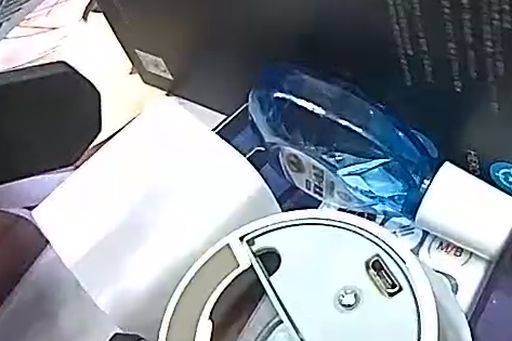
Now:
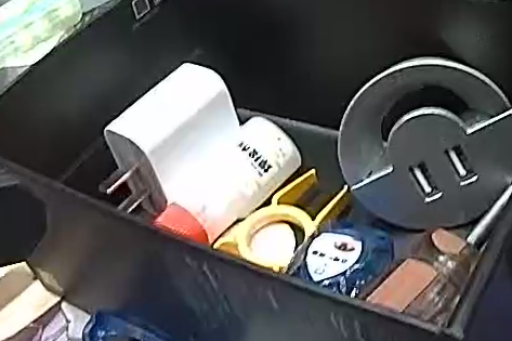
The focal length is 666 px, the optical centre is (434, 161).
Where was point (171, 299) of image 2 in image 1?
[366, 42]
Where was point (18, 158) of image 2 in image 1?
out of view
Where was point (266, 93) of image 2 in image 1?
out of view
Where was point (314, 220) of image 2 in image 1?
out of view
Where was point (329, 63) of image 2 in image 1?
out of view
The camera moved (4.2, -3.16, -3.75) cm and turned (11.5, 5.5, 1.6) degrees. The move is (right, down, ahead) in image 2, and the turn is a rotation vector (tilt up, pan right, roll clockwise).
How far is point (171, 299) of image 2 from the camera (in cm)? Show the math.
In image 1: (366, 42)
Lens distortion: too large to triangulate
Estimated depth ≈ 15.4 cm
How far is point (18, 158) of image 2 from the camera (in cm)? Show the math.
In image 1: out of view, so can't triangulate
Estimated depth ≈ 19.6 cm
